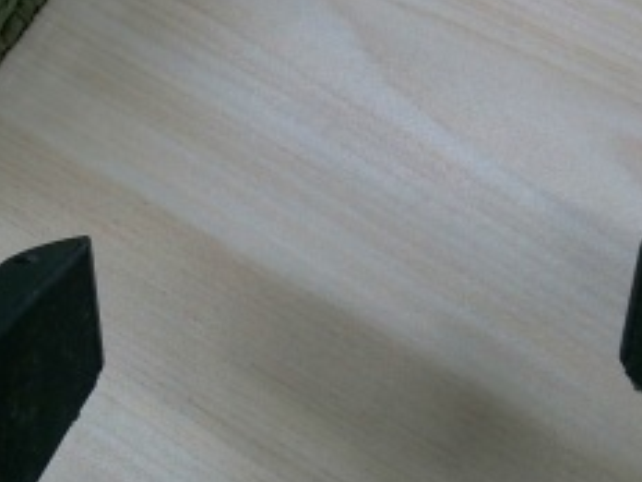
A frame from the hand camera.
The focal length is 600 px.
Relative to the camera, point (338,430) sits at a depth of 13 centimetres.
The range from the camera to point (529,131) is 14 centimetres.
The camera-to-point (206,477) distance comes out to 13 centimetres.
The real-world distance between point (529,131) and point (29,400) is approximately 12 centimetres.
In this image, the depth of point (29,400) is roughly 7 centimetres.
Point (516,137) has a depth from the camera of 14 centimetres.
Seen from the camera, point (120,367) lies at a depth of 13 centimetres.
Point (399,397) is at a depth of 13 centimetres.
